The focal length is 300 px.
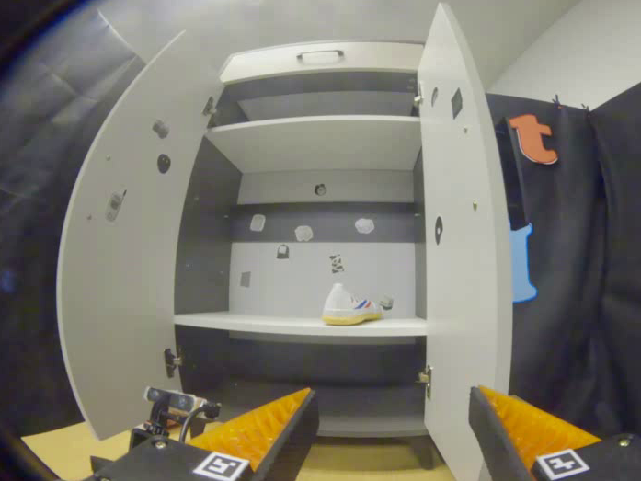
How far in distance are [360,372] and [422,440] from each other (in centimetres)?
30.3

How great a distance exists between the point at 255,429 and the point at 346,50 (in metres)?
0.827

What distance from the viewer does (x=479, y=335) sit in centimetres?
20.8

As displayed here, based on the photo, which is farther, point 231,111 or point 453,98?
point 231,111

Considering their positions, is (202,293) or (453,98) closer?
(453,98)

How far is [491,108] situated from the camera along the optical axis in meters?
0.976

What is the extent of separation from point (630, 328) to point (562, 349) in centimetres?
28.3

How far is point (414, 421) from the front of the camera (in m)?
0.383

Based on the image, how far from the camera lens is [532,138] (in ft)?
2.920

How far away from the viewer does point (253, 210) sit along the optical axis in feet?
2.733

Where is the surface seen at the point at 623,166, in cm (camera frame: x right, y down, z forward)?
(111.1, -39.0, 64.3)

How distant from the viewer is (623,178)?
0.651m

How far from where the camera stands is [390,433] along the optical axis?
1.185 feet

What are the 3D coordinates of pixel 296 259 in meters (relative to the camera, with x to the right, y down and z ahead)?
(-0.065, 0.057, 0.785)

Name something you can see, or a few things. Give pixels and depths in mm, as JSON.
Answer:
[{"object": "open cabinet", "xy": [318, 328], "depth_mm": 444}]

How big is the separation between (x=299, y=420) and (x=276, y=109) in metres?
0.849

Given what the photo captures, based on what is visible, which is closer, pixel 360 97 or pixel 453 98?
pixel 453 98

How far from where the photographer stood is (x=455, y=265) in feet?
0.957
